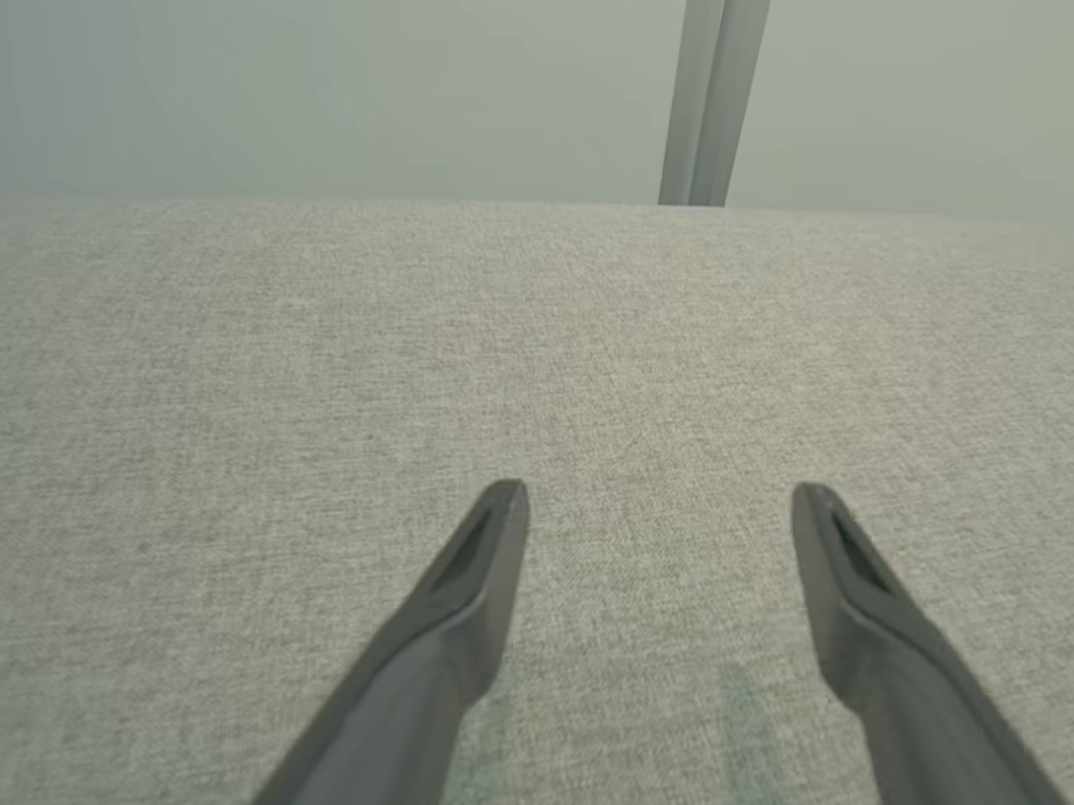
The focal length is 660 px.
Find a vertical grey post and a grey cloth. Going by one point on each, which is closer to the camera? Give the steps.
Vertical grey post: at (713, 95), depth ≈ 58.9 cm
Grey cloth: at (171, 407), depth ≈ 16.3 cm
Depths: 16.3 < 58.9
Closer: grey cloth
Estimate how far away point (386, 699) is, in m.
0.067
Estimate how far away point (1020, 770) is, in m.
0.061
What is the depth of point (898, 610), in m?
0.078
